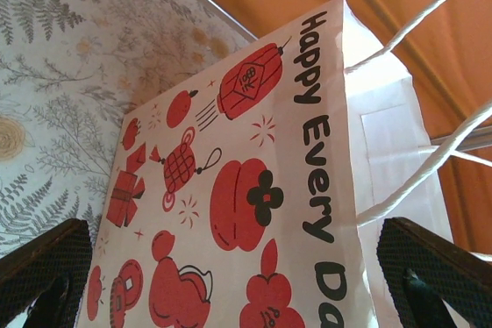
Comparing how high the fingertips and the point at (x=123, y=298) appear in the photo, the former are higher.
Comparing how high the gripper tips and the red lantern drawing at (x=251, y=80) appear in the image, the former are lower.
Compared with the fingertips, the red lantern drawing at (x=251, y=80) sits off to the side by 1.2 centimetres right.
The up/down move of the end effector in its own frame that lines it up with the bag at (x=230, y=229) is 7.5 centimetres down.
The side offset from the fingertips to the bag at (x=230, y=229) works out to 0.2 centimetres left.
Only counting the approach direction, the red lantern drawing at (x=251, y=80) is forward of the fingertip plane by 15.1 centimetres.
